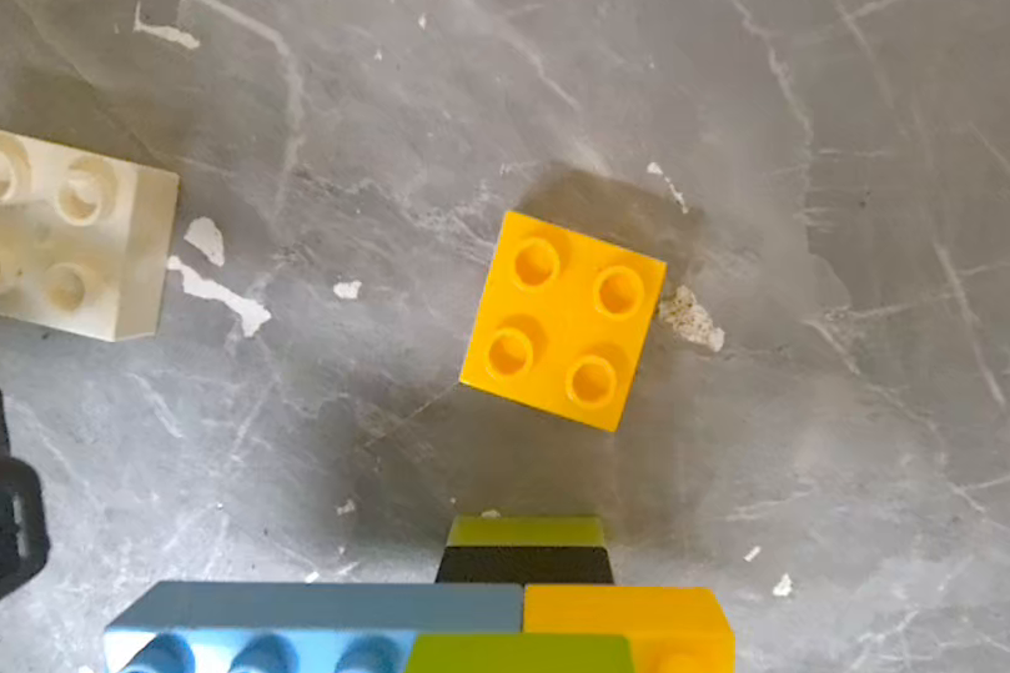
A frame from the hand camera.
| the yellow brick located at (568, 295) - width (inches) | 1.2 |
